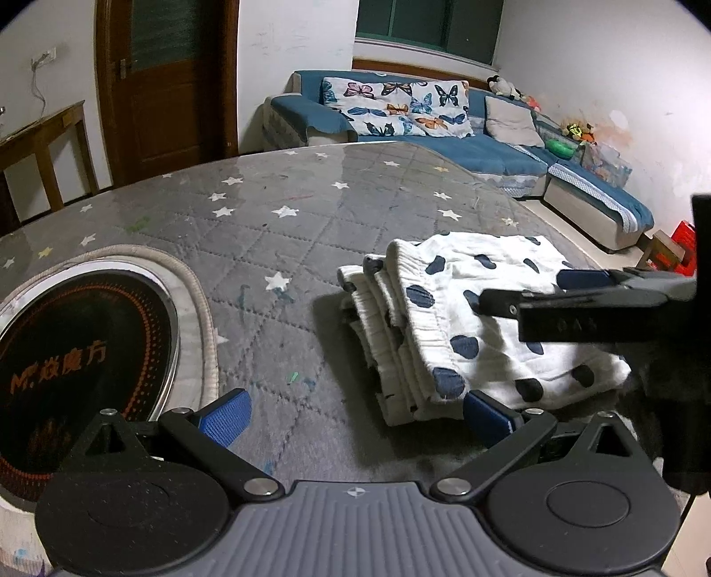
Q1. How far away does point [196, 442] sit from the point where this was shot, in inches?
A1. ~3.0 inches

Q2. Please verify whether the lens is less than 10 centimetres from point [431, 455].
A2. No

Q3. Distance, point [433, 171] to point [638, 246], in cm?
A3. ~274.4 centimetres

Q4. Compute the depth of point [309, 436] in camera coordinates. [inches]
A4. ~7.0 inches

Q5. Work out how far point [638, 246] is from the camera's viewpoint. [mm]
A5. ~2013 millimetres

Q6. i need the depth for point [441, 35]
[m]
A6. ~2.333 metres

